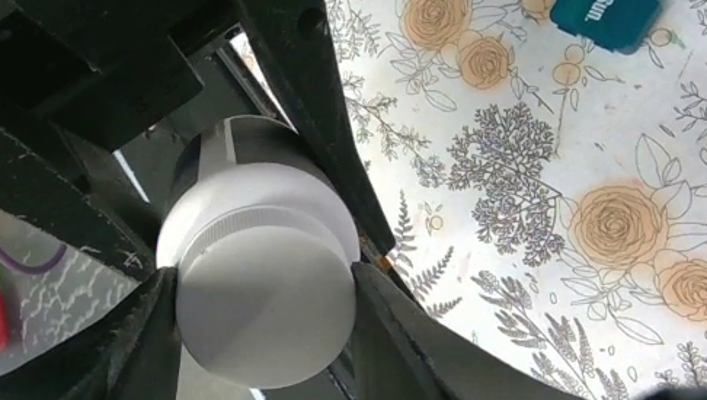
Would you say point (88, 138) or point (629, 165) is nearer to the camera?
point (88, 138)

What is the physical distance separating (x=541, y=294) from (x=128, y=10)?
0.260 m

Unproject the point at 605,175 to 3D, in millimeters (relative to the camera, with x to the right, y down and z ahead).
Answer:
(118, -12, 317)

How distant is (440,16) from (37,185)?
27.0 cm

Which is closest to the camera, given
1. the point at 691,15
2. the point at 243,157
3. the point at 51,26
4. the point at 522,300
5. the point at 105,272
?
the point at 51,26

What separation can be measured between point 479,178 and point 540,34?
3.11 inches

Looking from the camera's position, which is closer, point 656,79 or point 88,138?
point 88,138

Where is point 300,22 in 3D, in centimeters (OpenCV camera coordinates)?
(-1.3, -4.1, 14.5)

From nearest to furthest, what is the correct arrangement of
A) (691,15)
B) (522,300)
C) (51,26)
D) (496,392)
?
(496,392) < (51,26) < (691,15) < (522,300)

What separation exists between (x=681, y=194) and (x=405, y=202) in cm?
13.6

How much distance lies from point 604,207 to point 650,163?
28 millimetres

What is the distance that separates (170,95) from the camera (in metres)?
0.187

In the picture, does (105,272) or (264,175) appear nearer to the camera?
(264,175)

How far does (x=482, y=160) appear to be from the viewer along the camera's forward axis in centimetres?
34.8

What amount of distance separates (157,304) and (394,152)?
265mm

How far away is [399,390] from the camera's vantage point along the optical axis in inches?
4.30

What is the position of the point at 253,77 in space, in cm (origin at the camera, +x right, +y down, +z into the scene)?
(-6.9, -8.3, 42.3)

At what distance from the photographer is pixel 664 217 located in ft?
1.000

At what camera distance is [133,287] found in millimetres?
115

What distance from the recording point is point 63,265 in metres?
0.550

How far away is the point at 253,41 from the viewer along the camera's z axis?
146 millimetres

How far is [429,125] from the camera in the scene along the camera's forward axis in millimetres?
362

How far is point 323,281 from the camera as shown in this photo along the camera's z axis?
5.22 inches
